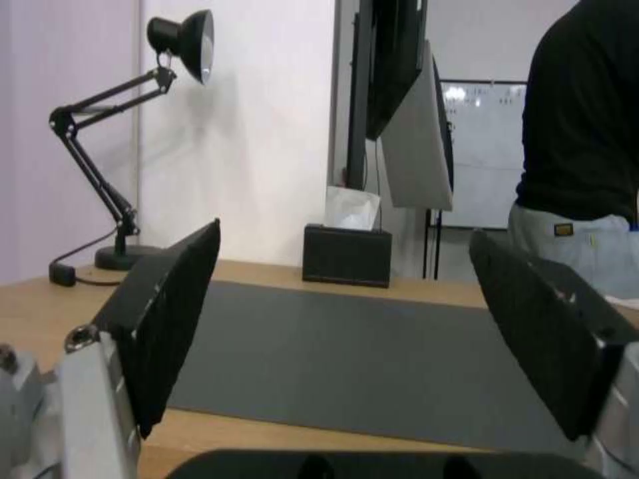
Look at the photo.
Prompt: How far into the scene is the spot at pixel (x=585, y=105), counting from the camera, in cm?
Response: 102.6

Prompt: Compared with the spot at pixel (x=144, y=344), is the spot at pixel (x=217, y=362) closer to the camera?
Response: No

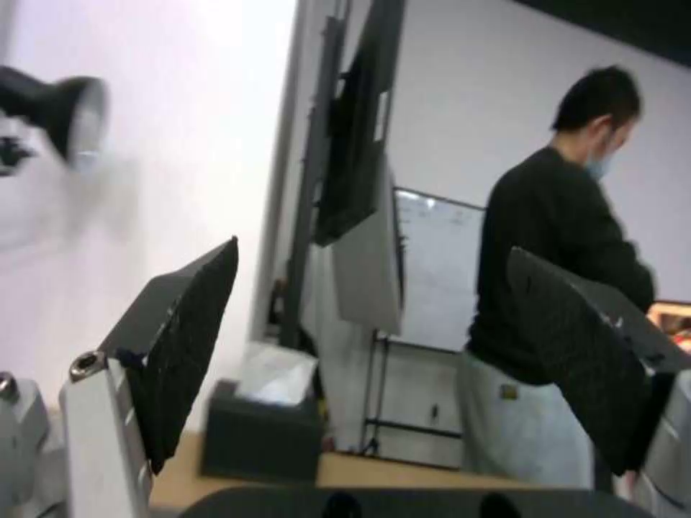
Prompt: How far into the scene is the spot at pixel (x=260, y=365), counting from the camera, in cm?
Response: 60.5

Prompt: Compared with the spot at pixel (x=675, y=176), is the spot at pixel (x=471, y=406) closer to the camera?
Response: Yes

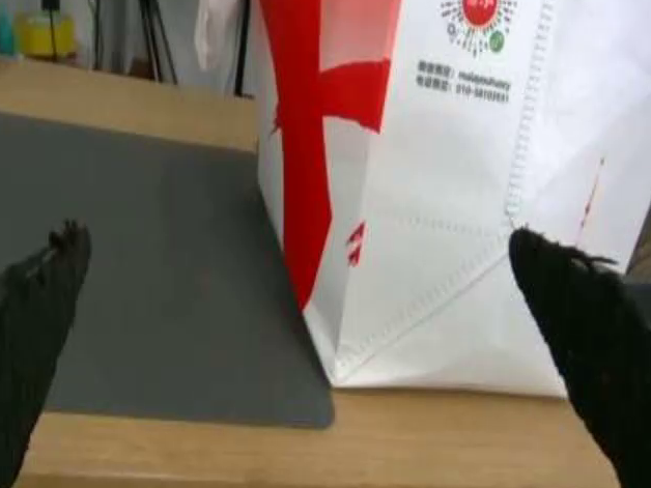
Prompt: How far into the scene is the spot at pixel (x=357, y=349), counting from the camera, in cm?
Response: 32.3

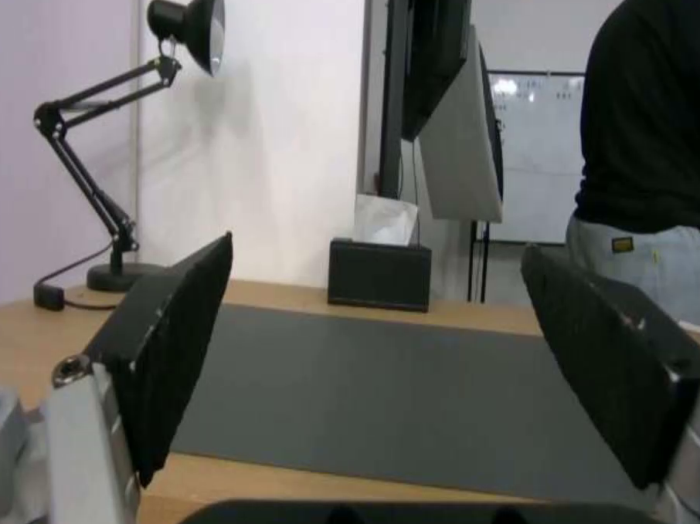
Prompt: How far into the scene is the spot at pixel (x=303, y=60), counting from the camera, in cm?
Response: 86.5

